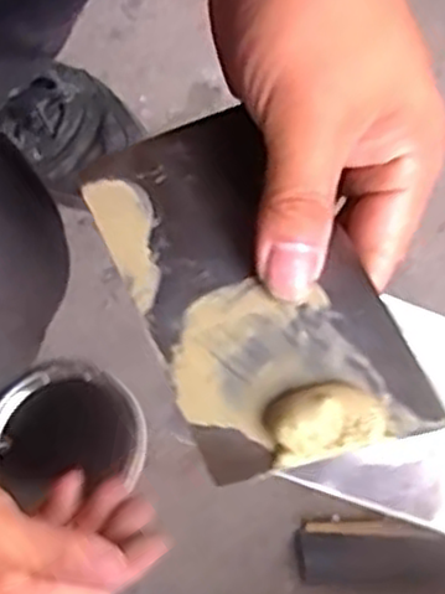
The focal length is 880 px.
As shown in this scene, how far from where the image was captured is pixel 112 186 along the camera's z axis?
309mm

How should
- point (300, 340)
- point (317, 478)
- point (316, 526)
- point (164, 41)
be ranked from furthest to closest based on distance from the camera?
point (164, 41)
point (316, 526)
point (317, 478)
point (300, 340)

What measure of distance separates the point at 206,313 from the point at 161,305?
15mm

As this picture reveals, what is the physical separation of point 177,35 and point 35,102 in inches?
6.14

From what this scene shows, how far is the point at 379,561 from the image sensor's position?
25.06 inches

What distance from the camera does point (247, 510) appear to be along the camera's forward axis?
2.128 feet

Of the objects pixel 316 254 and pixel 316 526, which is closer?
pixel 316 254

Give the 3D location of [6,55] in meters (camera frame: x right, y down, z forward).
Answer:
(-0.137, -0.152, 0.577)

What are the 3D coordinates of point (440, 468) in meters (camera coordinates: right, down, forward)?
(0.082, 0.065, 0.325)

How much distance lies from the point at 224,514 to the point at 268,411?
0.404m

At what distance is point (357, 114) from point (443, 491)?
148 millimetres

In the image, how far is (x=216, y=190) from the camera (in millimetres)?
305

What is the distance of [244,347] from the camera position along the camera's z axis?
27.8 centimetres

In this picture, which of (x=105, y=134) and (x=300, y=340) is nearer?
(x=300, y=340)

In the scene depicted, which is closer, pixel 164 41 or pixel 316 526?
pixel 316 526

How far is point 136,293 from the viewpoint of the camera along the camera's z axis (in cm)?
28.9

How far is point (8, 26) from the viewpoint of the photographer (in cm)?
55.1

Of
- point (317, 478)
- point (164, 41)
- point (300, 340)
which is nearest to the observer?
point (300, 340)

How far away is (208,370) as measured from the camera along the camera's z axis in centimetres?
27.5

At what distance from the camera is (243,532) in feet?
2.111

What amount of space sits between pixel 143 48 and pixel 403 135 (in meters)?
0.513

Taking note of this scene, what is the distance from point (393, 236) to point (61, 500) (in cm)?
23.5

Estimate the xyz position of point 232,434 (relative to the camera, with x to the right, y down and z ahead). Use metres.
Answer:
(0.003, 0.042, 0.264)
